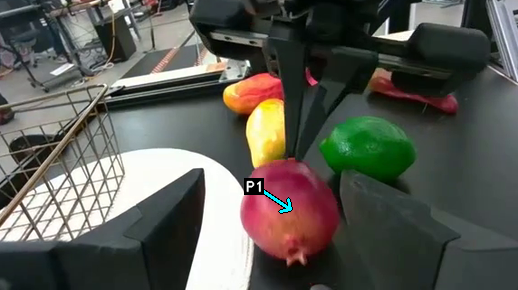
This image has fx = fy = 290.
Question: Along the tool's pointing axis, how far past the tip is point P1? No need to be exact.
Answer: 7 cm

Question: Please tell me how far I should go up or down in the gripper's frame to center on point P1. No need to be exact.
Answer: 6 cm down

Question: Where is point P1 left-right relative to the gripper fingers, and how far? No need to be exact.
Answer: 2 cm right

